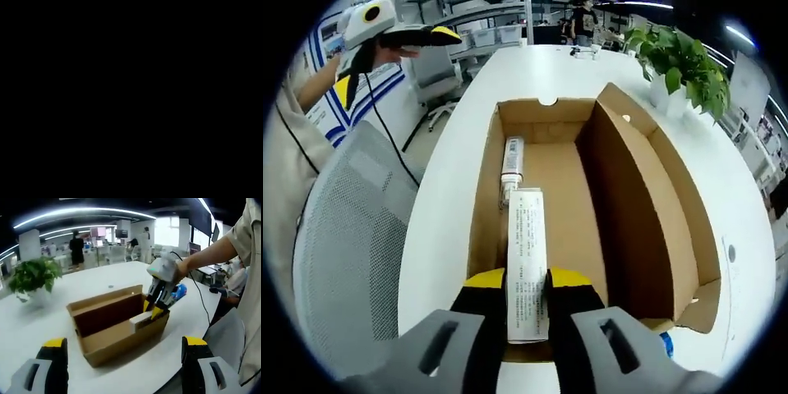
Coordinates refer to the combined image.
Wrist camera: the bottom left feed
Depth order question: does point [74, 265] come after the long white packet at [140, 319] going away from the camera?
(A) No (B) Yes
B
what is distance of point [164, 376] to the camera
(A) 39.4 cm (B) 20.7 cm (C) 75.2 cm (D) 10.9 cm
B
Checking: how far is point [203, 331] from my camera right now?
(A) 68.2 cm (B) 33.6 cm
B
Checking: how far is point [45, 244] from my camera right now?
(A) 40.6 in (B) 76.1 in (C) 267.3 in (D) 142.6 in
D
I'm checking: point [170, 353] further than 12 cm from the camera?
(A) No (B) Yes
B
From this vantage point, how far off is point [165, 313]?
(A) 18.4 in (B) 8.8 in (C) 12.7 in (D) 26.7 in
C
